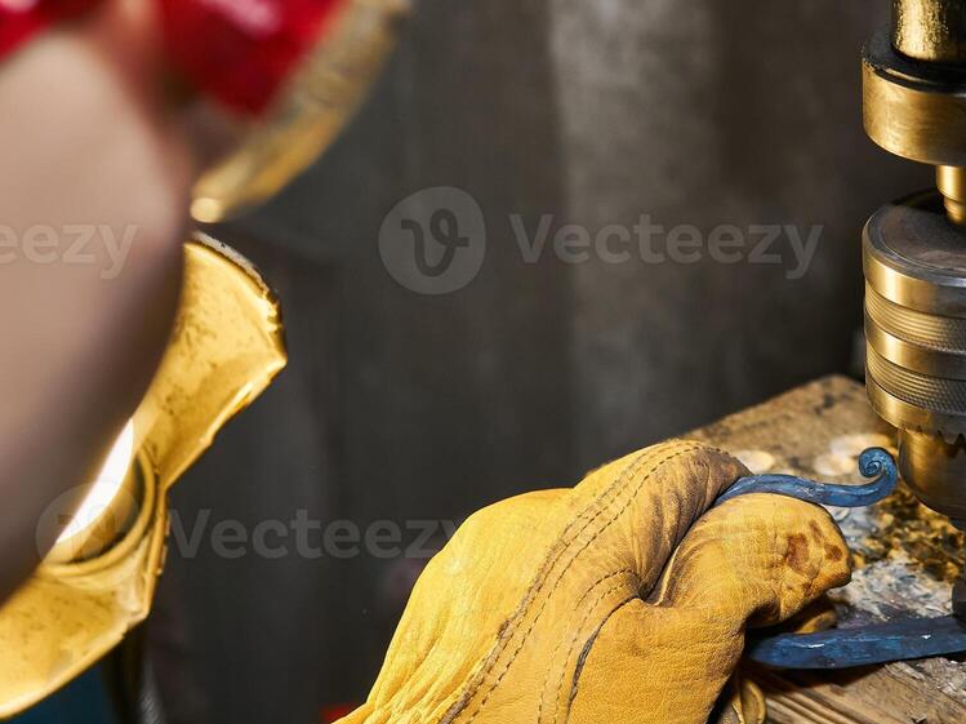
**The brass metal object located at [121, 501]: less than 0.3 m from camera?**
Nope

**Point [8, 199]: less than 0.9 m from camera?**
Yep

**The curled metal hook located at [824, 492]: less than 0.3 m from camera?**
Nope

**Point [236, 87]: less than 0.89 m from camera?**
Yep

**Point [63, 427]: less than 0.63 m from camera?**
Yep

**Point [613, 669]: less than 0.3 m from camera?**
Nope

